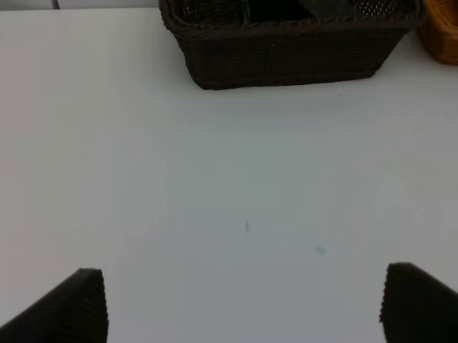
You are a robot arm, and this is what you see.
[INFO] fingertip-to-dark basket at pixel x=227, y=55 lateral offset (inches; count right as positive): -0.3
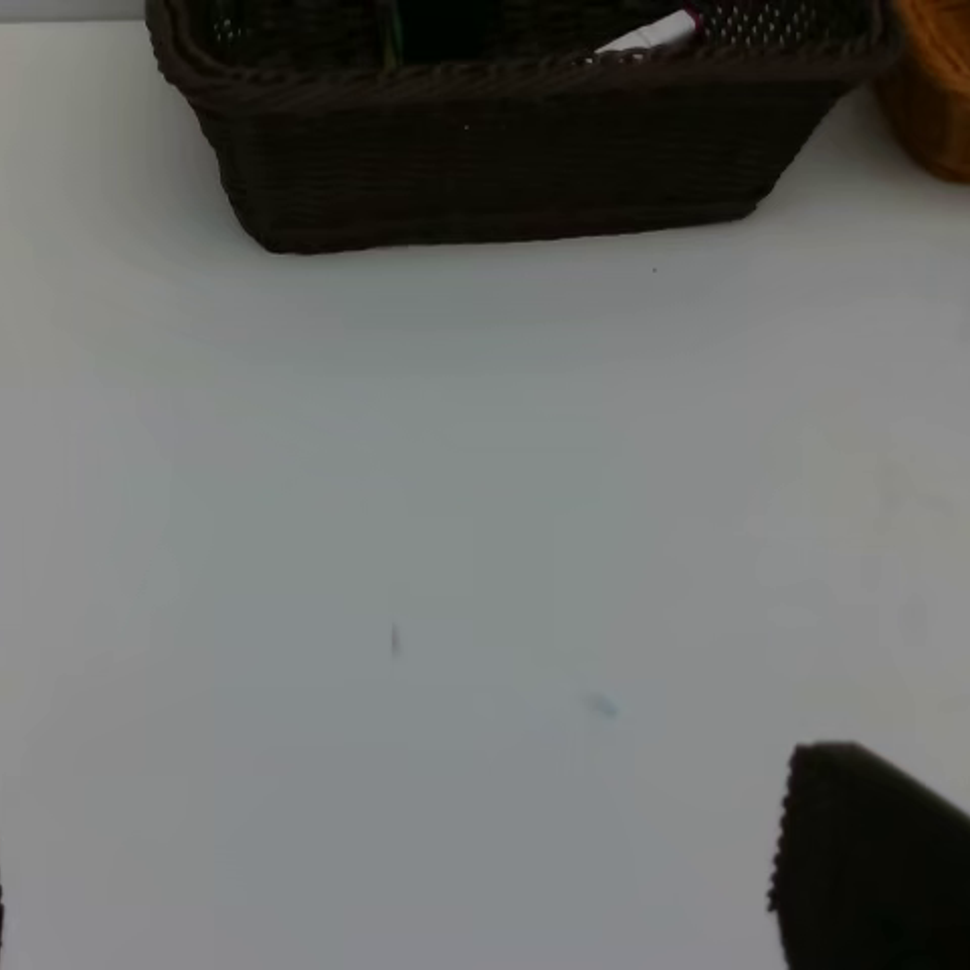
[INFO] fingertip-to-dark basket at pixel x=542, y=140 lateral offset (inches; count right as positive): 2.9
